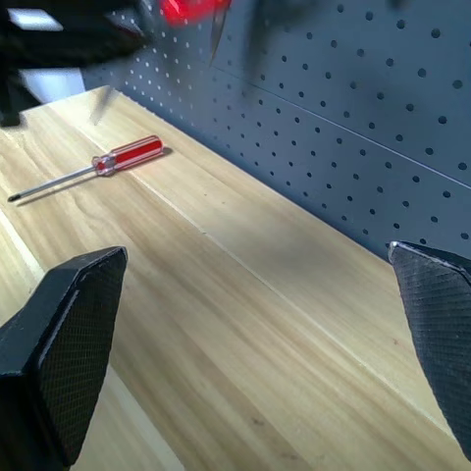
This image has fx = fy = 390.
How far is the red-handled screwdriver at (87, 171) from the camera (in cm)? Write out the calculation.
Physical size ≈ 18.1 cm
Opposite edges: (8, 200), (162, 144)
Size in pixels = √((162 - 8)² + (200 - 144)²) = 164 px
Distance = focal length × physical size / size in pixels = 390 × 18.1 / 164 = 43.0 cm
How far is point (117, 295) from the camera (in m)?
0.093
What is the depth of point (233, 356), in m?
0.282
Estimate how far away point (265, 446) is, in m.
0.238
